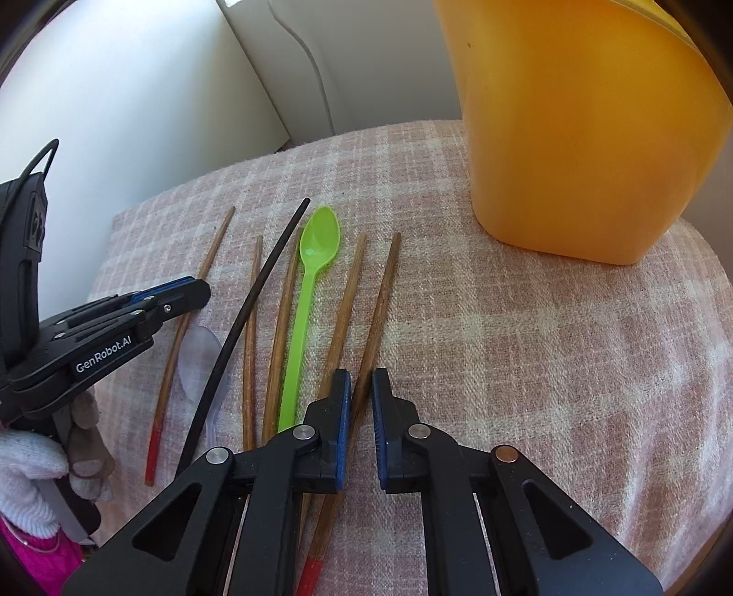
The real-world distance between the point at (131, 240) and the point at (493, 269) is approximately 37 centimeters.
The real-world distance between the point at (393, 224) and the point at (277, 249) is approximately 7 centimeters.
The real-world distance between the point at (497, 317) and the point at (159, 114) is approximately 48 centimeters.
The distance between the lens and the point at (159, 114) is 26 centimeters.
The point at (277, 249) appears at a camera distance of 17 centimeters.
Seen from the camera, the point at (497, 317) lies at a depth of 12 centimeters.
